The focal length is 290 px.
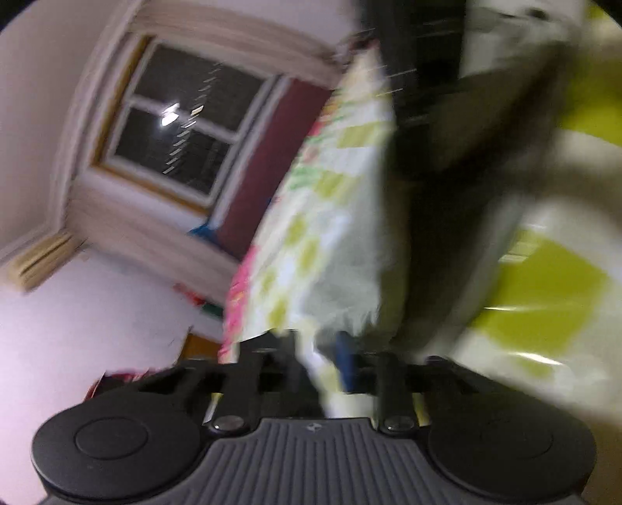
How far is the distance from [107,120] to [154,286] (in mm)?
1650

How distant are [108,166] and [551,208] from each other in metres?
3.112

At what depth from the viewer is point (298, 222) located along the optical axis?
64.0cm

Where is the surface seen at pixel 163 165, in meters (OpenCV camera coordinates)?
(-1.379, -0.953, 2.349)

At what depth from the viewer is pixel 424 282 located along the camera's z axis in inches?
6.94

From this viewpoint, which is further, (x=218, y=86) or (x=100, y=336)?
(x=218, y=86)

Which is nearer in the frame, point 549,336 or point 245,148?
point 549,336

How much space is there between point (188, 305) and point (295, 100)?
1946 mm

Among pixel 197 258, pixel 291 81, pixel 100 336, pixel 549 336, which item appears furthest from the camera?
pixel 197 258

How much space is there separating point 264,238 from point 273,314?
2.244ft

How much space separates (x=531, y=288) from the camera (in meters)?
0.105

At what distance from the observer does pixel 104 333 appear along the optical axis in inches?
64.59

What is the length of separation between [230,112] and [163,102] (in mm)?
665

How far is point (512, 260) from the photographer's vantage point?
11.9 cm

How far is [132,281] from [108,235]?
493 millimetres

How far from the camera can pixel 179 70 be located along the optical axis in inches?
77.13

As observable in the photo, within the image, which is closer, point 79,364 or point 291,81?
point 79,364

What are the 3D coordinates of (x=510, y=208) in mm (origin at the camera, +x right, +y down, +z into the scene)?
(109, -32, 129)

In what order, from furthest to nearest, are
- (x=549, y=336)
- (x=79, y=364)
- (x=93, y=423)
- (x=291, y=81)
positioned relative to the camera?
(x=291, y=81) > (x=79, y=364) > (x=549, y=336) > (x=93, y=423)

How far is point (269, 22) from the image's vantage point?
5.677ft

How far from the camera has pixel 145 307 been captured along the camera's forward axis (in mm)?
2095

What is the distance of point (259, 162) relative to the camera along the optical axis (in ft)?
7.034

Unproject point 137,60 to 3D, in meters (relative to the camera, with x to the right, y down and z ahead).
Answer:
(-1.565, -1.864, 1.758)
